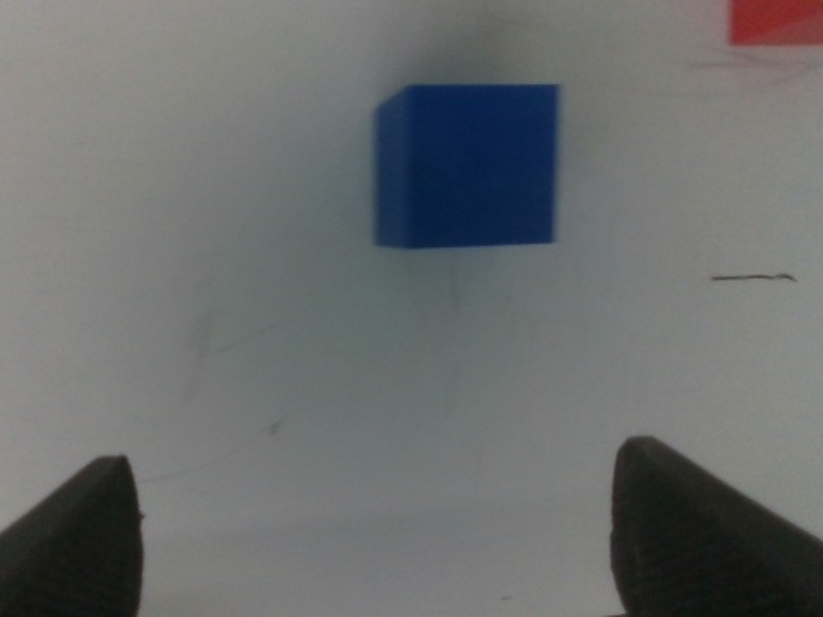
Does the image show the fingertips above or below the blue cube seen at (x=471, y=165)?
below
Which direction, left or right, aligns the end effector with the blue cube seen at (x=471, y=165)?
right
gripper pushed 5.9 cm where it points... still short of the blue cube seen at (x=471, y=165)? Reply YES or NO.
YES
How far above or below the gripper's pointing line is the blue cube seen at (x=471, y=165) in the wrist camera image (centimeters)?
2.7 cm up
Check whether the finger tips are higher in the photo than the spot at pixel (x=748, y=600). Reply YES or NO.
YES
